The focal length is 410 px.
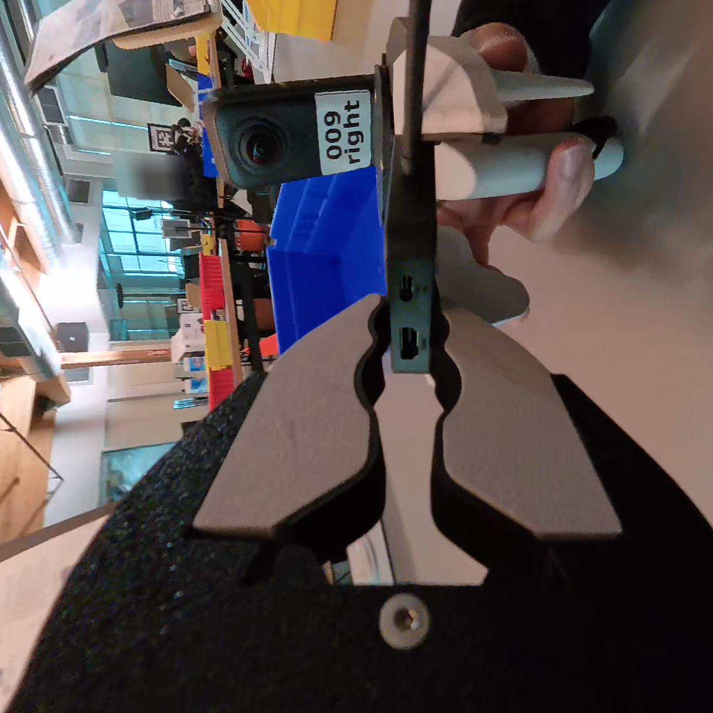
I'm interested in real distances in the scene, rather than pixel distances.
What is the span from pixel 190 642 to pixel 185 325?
2.835 meters

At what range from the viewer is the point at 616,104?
0.190 meters

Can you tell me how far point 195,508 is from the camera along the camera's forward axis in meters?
0.070

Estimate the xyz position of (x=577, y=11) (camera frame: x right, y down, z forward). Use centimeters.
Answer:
(10.2, -16.0, 17.1)

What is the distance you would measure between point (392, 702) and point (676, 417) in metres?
0.199

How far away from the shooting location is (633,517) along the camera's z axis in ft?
0.199

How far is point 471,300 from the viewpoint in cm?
17.7

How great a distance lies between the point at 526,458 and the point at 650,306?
16.6 cm

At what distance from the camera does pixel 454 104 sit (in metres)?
0.093

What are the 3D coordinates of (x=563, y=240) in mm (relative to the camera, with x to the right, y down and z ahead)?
(125, -70, 230)

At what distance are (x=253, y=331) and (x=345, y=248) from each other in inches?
67.64

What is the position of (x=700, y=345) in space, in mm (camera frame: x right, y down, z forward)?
(153, -5, 165)

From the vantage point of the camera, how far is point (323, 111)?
0.205 m

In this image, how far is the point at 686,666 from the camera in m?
0.043

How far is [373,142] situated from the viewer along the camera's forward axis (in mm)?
223

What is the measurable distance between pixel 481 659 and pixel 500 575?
0.040 feet

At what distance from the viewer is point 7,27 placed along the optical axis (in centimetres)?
499.4
